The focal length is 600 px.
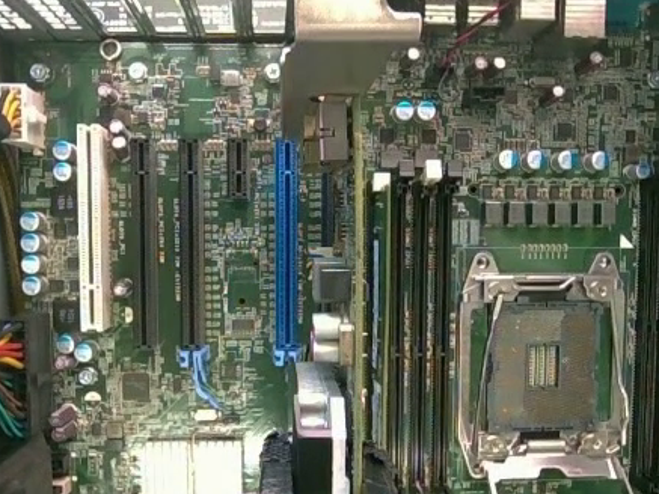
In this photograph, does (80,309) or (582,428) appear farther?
(582,428)

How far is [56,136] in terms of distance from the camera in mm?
250

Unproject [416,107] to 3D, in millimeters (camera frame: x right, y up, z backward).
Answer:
(37, 60, -261)

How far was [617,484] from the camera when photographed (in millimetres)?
278

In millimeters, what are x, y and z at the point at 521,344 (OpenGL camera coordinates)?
(86, -44, -270)

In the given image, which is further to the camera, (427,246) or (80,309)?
(427,246)

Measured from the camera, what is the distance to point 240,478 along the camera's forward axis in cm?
25.7

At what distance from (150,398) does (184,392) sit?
1.6 cm

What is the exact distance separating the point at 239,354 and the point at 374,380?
2.42 inches

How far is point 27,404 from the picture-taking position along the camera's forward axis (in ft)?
0.75

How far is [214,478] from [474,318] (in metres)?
0.14

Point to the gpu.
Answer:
[323,429]

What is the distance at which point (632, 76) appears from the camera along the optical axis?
0.28 m

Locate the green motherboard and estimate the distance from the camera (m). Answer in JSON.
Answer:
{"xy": [226, 286], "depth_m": 0.259}

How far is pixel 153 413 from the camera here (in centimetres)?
25.5

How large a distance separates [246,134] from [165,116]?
0.118 ft

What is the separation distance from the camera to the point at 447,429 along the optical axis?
267 mm

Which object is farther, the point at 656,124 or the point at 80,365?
the point at 656,124

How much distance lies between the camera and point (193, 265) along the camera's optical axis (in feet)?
0.84
